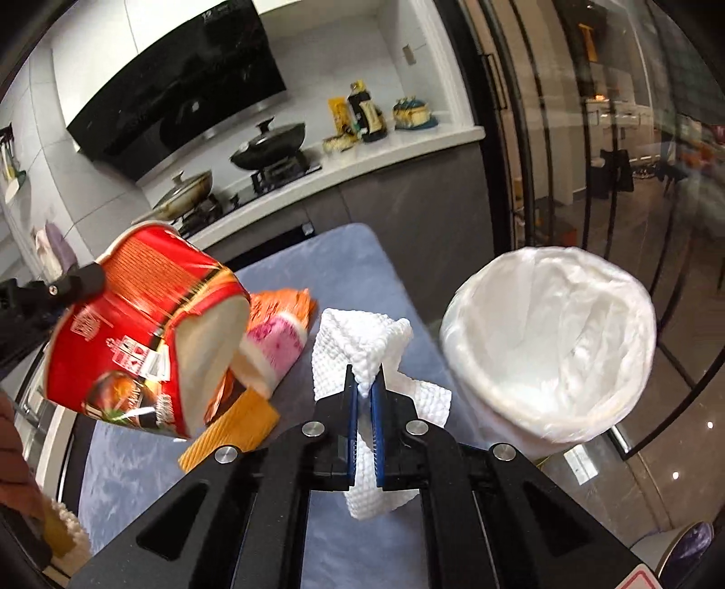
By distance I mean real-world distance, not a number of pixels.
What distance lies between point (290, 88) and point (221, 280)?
1305 mm

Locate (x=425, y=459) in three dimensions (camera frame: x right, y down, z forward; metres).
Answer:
(0.016, 0.041, 0.065)

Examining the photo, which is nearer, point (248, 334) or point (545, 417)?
point (545, 417)

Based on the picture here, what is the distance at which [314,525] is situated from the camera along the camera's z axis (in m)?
0.18

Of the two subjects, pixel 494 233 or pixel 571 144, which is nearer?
pixel 571 144

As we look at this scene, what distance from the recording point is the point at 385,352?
4.94 inches

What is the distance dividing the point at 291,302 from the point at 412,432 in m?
0.33

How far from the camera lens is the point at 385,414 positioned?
8.6 centimetres

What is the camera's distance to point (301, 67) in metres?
0.93

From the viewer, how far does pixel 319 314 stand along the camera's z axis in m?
0.39

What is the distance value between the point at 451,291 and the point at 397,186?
52.2 centimetres

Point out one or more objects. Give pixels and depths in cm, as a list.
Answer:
- paper towel [363, 345]: 12.5 cm
- lined bin [552, 345]: 38.7 cm
- noodle tub [150, 335]: 12.5 cm

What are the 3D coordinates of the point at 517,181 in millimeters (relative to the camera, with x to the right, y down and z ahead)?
(564, -454, 852)

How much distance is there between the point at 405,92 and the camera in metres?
1.08

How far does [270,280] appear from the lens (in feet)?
1.68

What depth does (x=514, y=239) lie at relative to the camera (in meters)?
1.04

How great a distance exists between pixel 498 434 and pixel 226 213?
3.226ft

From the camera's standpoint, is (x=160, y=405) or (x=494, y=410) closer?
(x=160, y=405)
